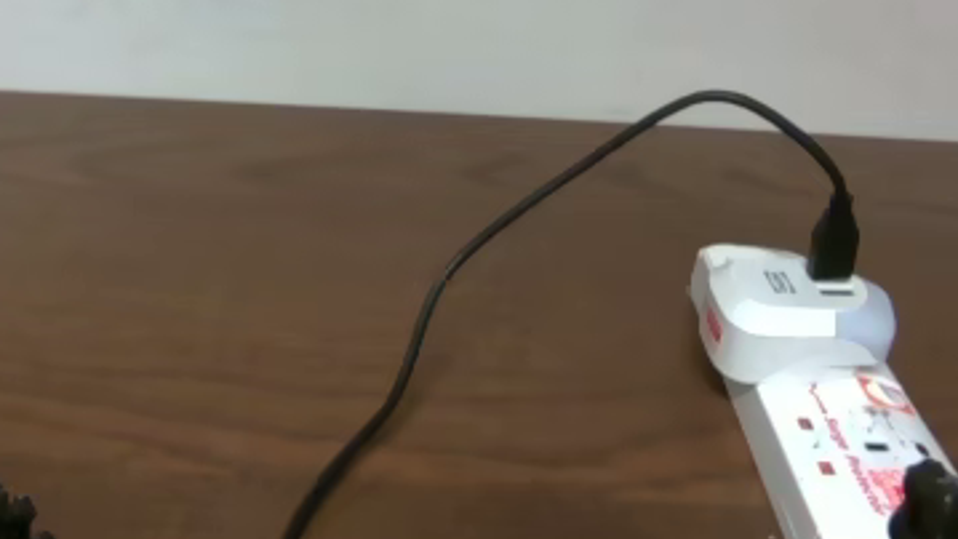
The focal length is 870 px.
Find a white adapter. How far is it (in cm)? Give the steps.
Position in the image: (799, 332)
Opposite edges: (762, 472), (913, 411)
Span in pixels = √((913 − 762)² + (472 − 411)²) = 163 px
True span ≈ 6.2 cm
Distance from the camera = focal length × true span ÷ span in pixels = 870 × 6.2 ÷ 163 = 33.1 cm
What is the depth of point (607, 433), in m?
0.35
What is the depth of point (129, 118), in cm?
59.4
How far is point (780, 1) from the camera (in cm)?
57.9
